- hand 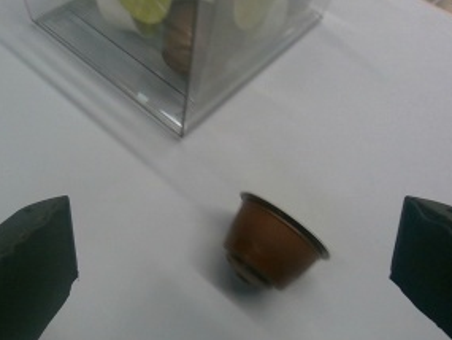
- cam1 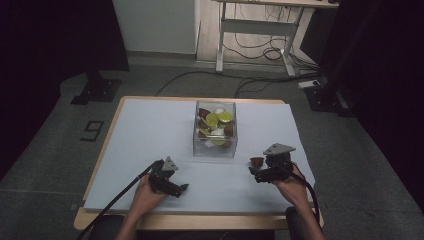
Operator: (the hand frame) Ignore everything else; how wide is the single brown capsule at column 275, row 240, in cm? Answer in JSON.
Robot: {"value_cm": 4.0}
